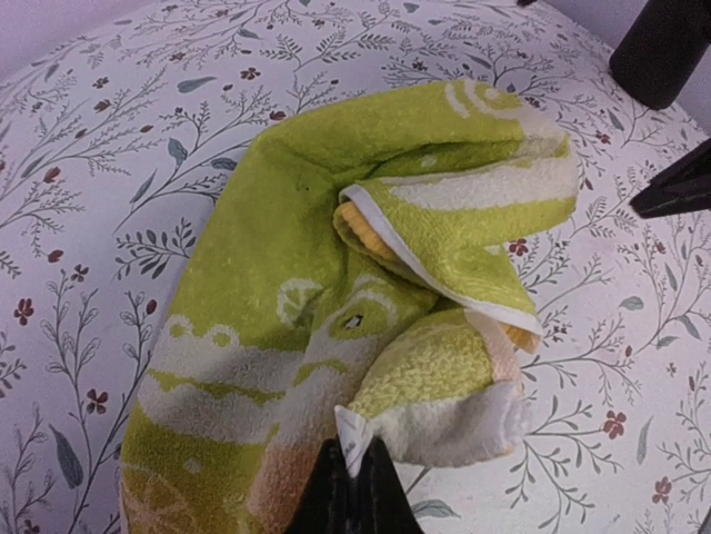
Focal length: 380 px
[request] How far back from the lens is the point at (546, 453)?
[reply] about 15.9 cm
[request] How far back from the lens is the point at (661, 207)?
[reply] about 10.7 cm
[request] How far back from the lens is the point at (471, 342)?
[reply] about 9.3 cm
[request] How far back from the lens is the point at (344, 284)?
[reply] about 17.6 cm
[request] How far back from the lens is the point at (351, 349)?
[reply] about 13.7 cm
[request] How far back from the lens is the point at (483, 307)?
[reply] about 14.1 cm
